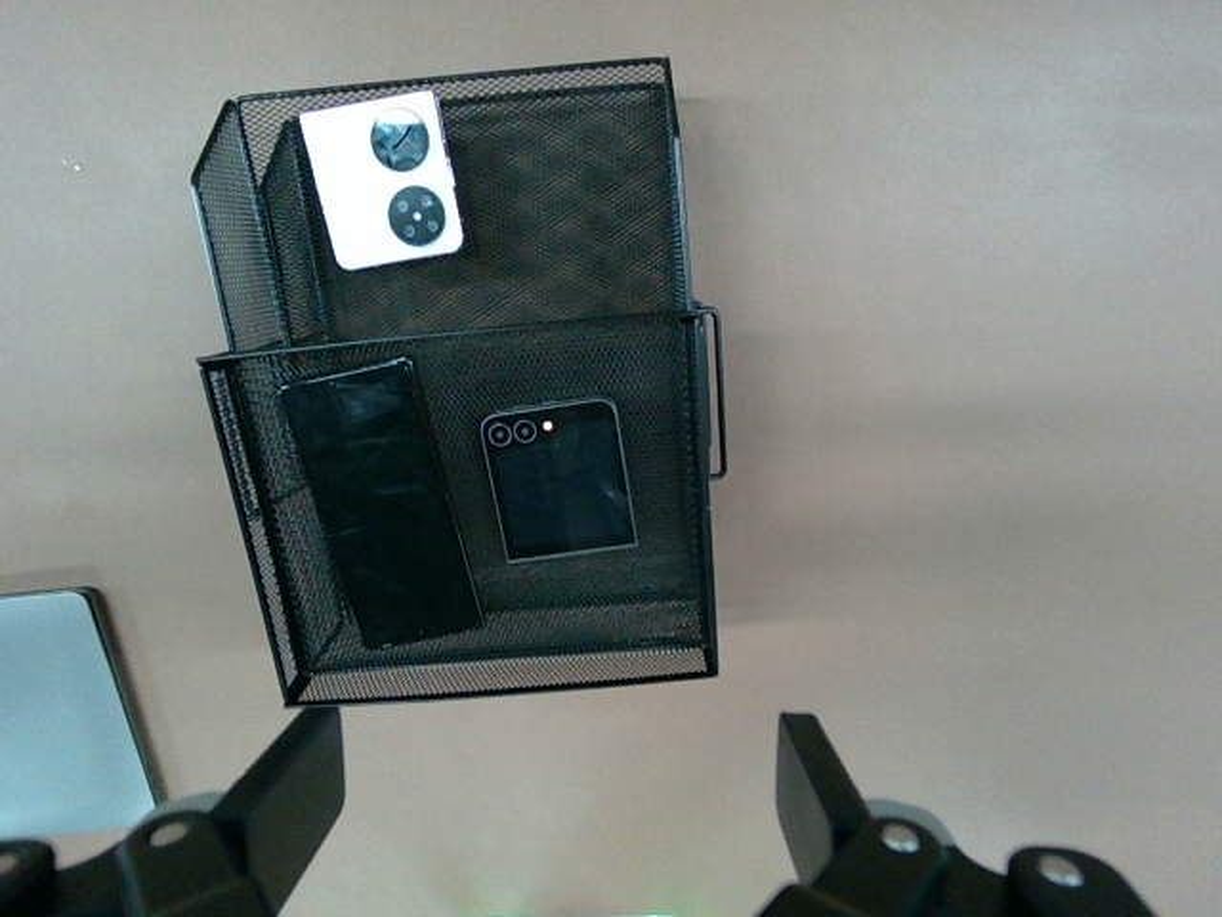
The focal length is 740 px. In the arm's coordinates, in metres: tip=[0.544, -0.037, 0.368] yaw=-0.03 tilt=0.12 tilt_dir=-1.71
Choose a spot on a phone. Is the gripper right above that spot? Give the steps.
Phone: at (358, 421)
Spot straight below the gripper: (596, 472)
Gap right in the image: about -0.125 m
Gap up in the image: about 0.027 m
Image right, in the arm's axes = (cos(yaw), sin(yaw)) = (cos(-0.03), sin(-0.03)) = (1.000, -0.030)
Image up, in the arm's axes = (-sin(yaw), cos(yaw)) = (0.030, 1.000)
Move = gap right * image right + gap up * image up = -0.125 * (1.000, -0.030) + 0.027 * (0.030, 1.000) = (-0.124, 0.031) m
New position = tip + move = (0.544, -0.037) + (-0.124, 0.031) = (0.420, -0.006) m
Length of the move = sqrt((-0.124)^2 + 0.031^2) = 0.128 m
Lined up (within 0.02 m)? 0.128 >= 0.02, so no
